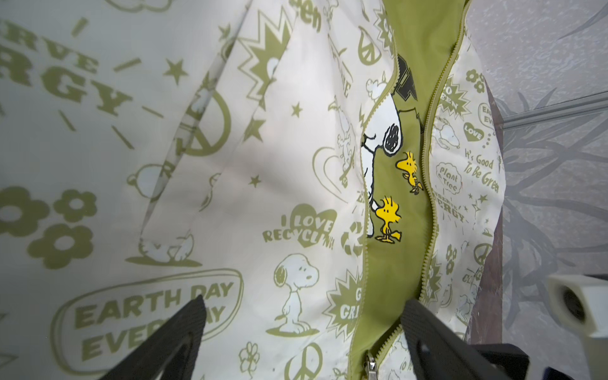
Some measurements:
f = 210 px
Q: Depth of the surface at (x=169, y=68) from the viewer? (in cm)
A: 8.7 centimetres
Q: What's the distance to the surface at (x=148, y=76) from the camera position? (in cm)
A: 8.6 centimetres
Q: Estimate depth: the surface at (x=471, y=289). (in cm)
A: 31.3 centimetres
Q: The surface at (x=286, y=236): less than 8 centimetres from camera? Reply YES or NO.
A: NO
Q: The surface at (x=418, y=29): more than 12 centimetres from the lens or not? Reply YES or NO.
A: YES
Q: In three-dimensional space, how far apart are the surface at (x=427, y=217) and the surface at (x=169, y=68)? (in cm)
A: 25.3 centimetres
